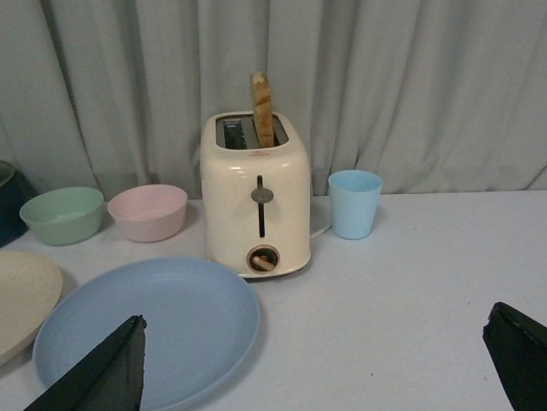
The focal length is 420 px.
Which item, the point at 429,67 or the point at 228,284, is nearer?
the point at 228,284

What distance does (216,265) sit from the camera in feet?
1.661

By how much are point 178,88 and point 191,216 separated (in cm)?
20.0

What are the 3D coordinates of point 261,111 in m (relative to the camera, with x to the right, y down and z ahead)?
(-0.015, -0.117, 0.526)

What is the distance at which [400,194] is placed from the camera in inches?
29.17

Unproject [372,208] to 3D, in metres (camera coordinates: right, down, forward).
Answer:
(0.140, 0.004, 0.593)

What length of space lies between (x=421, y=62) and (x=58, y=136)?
55.7cm

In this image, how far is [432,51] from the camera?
61.1 centimetres

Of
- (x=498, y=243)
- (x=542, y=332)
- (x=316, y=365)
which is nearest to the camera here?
(x=542, y=332)

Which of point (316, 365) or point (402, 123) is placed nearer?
point (316, 365)

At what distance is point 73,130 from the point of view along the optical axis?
2.097 ft

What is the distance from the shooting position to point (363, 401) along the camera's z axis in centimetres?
37.6

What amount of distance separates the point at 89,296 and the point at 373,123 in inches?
18.65

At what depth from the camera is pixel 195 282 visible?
51.0 cm

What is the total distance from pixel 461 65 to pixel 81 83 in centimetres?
55.4

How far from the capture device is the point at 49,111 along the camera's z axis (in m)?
0.615

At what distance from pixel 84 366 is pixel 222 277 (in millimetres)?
425

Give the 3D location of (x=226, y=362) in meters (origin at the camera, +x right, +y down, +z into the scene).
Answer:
(-0.046, 0.153, 0.400)

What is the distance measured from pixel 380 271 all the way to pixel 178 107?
373mm

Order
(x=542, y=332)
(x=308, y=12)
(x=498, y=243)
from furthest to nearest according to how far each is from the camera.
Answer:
(x=498, y=243) > (x=308, y=12) > (x=542, y=332)

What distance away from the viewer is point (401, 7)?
570mm

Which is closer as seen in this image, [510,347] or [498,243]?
[510,347]

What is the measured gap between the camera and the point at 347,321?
1.530 ft
